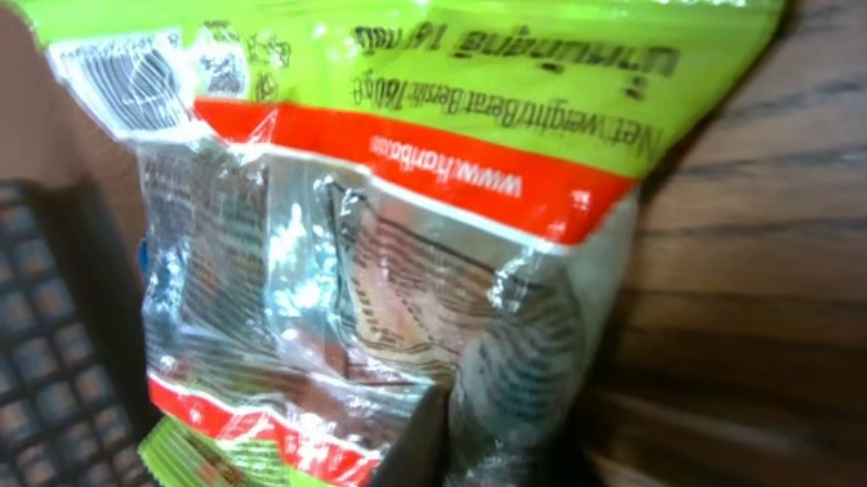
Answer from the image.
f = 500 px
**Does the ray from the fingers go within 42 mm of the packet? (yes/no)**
no

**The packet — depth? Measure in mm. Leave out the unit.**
77

